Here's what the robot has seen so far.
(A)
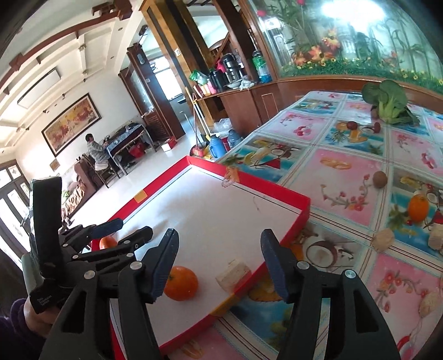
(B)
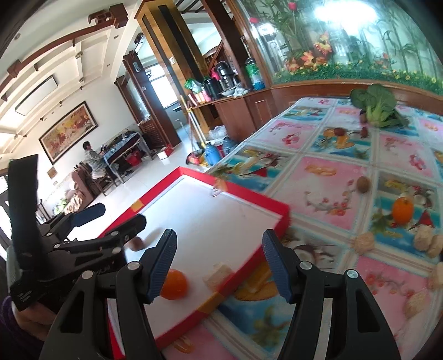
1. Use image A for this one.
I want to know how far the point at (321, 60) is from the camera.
The depth is 799 mm.
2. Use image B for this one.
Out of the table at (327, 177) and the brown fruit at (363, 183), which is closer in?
I'd say the brown fruit.
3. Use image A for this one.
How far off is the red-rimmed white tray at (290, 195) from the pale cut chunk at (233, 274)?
Roughly 100 mm in a straight line.
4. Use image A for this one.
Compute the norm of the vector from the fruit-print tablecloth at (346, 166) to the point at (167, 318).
Around 300 mm, point to point.
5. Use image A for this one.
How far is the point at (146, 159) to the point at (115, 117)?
Roughly 1946 mm.
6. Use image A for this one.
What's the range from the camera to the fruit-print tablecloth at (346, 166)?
It's 203 mm away.
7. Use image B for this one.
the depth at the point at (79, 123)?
3245 mm, roughly.
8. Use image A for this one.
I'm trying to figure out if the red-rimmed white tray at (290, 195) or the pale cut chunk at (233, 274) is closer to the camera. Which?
The pale cut chunk is the nearer one.
